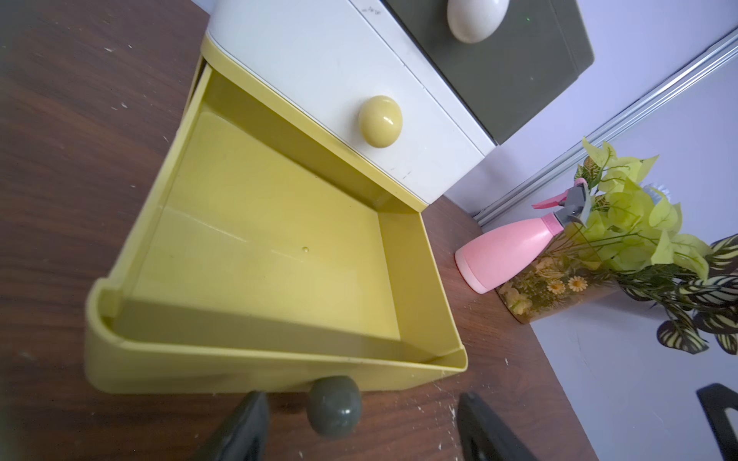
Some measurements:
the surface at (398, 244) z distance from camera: 26.9 centimetres.
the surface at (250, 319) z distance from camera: 15.1 centimetres.
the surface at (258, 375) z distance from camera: 11.2 centimetres.
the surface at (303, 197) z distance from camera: 22.9 centimetres.
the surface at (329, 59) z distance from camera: 15.0 centimetres.
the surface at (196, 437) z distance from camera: 11.4 centimetres.
